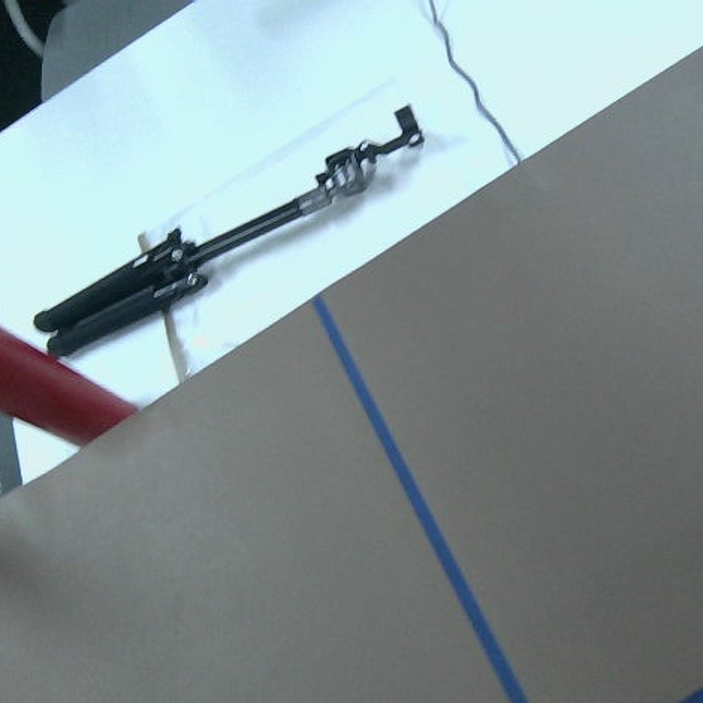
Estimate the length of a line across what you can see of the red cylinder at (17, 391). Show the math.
Physical size ≈ 6.3 cm
Edges: (4, 414), (42, 351)
Size in pixels = sqrt((42 - 4)^2 + (414 - 351)^2) = 74 px
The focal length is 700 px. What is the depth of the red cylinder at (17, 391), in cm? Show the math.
Depth = focal length * physical size / size in pixels = 700 * 6.3 / 74 = 59.6 cm
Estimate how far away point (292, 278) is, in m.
0.763
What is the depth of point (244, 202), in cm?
83.4
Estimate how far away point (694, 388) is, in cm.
47.7
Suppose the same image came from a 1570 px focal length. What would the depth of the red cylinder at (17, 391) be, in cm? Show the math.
Depth = focal length * physical size / size in pixels = 1570 * 6.3 / 74 = 133.7 cm
